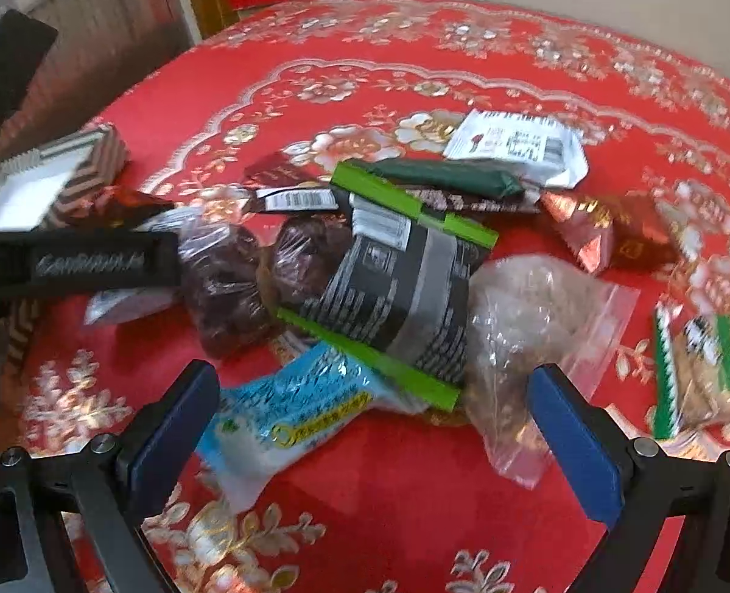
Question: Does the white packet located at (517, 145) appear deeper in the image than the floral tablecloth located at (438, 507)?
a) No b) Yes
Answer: b

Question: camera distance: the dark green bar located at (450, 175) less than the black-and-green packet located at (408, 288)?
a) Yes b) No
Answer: b

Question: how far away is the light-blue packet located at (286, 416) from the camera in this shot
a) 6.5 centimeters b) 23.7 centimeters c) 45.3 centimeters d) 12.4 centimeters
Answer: d

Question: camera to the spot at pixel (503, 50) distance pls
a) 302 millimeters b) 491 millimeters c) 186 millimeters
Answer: a

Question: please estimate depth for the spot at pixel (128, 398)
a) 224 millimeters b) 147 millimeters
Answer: b

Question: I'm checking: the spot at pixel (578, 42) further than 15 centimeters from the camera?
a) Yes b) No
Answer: a

